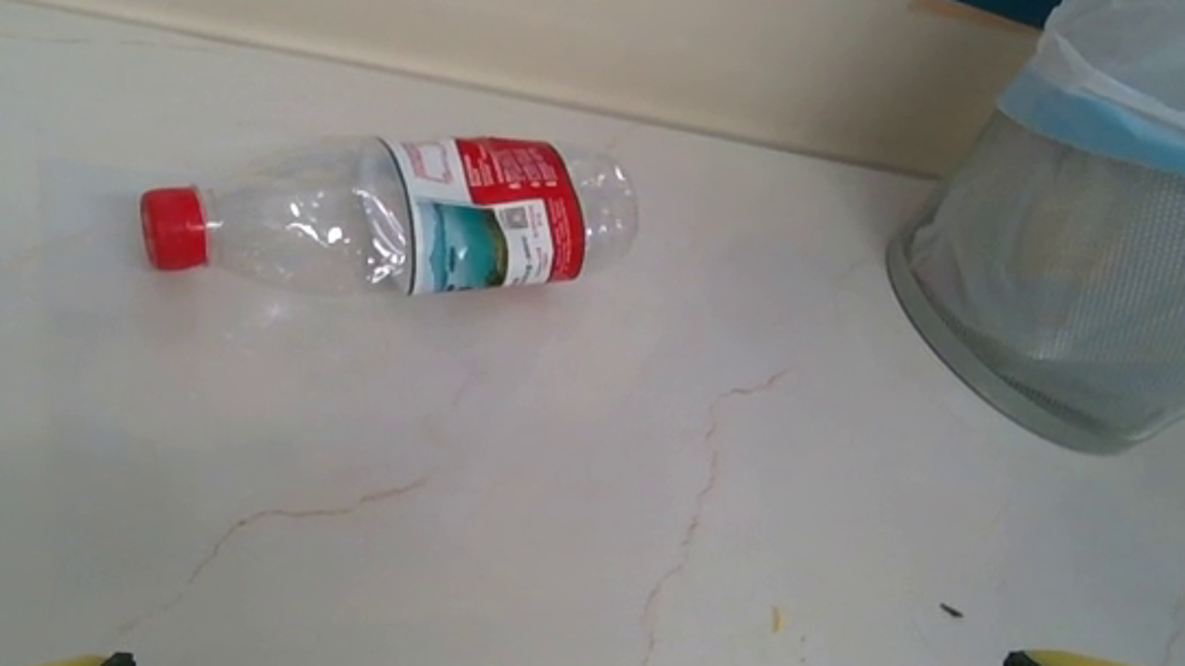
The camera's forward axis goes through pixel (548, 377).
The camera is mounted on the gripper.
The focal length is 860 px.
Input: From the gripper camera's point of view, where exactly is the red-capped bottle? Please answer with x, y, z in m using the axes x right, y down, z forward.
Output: [-0.065, -0.063, 0.357]
